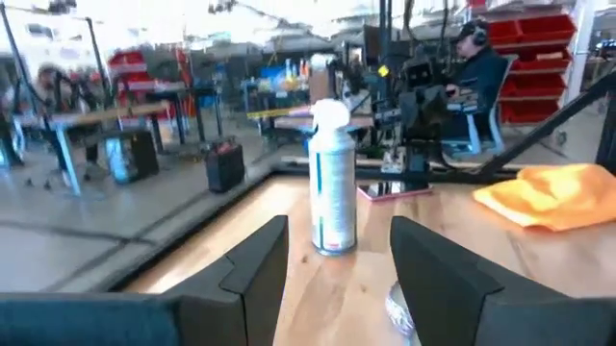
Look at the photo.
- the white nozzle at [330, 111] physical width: 2.0 inches
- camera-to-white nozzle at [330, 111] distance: 16.4 inches
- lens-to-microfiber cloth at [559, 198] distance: 20.6 inches
